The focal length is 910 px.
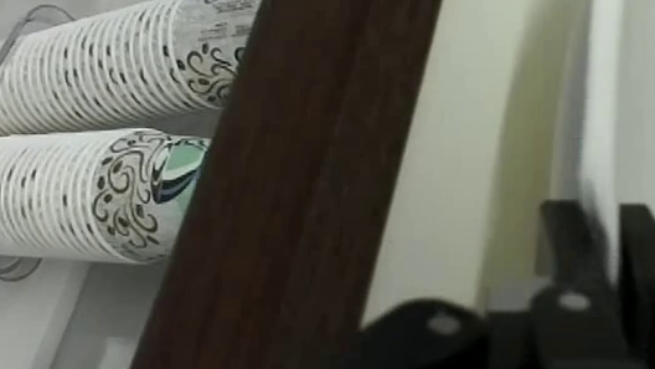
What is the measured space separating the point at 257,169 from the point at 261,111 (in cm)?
1.6

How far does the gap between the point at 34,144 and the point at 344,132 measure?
1.651 feet

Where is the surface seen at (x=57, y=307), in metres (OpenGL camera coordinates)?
(-0.222, -0.102, -0.790)

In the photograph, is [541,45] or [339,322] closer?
[339,322]

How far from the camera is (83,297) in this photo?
2.601ft

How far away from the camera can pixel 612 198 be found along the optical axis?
0.157 meters

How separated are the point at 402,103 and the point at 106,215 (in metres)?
0.425

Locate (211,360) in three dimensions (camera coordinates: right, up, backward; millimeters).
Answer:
(-23, -36, -190)

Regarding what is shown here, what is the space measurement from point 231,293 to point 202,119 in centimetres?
50.5

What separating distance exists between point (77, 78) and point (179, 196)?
0.202 metres

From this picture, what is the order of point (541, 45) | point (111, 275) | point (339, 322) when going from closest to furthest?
1. point (339, 322)
2. point (541, 45)
3. point (111, 275)

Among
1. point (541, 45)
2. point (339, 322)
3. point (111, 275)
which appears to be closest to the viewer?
point (339, 322)

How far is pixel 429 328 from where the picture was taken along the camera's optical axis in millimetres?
118

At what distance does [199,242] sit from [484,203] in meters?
0.066

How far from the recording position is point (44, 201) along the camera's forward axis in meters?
0.628

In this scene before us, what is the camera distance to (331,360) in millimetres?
113

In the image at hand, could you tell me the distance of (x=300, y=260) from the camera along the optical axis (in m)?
0.190

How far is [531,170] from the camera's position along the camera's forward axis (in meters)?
0.230

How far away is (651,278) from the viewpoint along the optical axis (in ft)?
0.445

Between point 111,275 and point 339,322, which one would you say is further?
point 111,275

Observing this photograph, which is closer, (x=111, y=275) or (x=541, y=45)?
(x=541, y=45)

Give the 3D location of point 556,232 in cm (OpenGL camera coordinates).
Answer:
(3.9, -0.8, -15.1)

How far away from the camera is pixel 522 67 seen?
23.0cm
